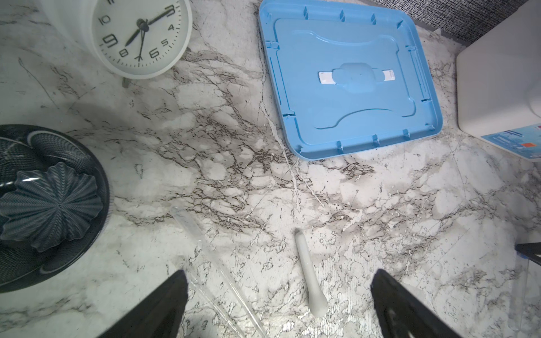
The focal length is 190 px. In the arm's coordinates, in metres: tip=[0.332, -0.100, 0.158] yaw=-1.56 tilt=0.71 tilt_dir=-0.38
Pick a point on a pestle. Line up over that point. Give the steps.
Pestle: pixel (308, 272)
Spot straight below the gripper: (237, 240)
Error right in the image ≈ 0.091 m
Error up in the image ≈ -0.041 m
Image right, in the arm's axes = (cos(yaw), sin(yaw)) = (cos(-1.56), sin(-1.56)) = (0.011, -1.000)
Image up, in the arm's axes = (-sin(yaw), cos(yaw)) = (1.000, 0.011)
Move = error right * image right + error up * image up = 0.091 * (0.011, -1.000) + (-0.041) * (1.000, 0.011) = (-0.040, -0.091) m
Goal = tip + move = (0.332, -0.100) + (-0.040, -0.091) = (0.292, -0.191) m
Length of the move = sqrt((-0.040)^2 + (-0.091)^2) = 0.099 m
Lined up to begin with (within 0.02 m)? 0.099 >= 0.02, so no
